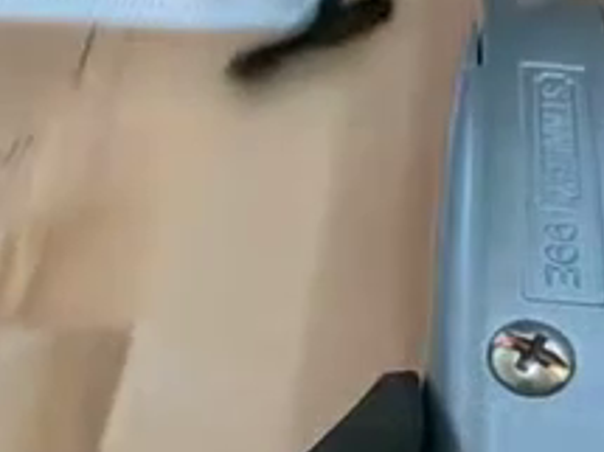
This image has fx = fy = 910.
the grey utility knife @ 543,175 camera distance	0.105 meters
nearer of point 203,450 and point 85,279	Point 203,450
point 150,85 depth value	0.295 meters
distance from camera to point 54,189	0.279 meters
point 537,287 → the grey utility knife @ 543,175 length	0.016 meters
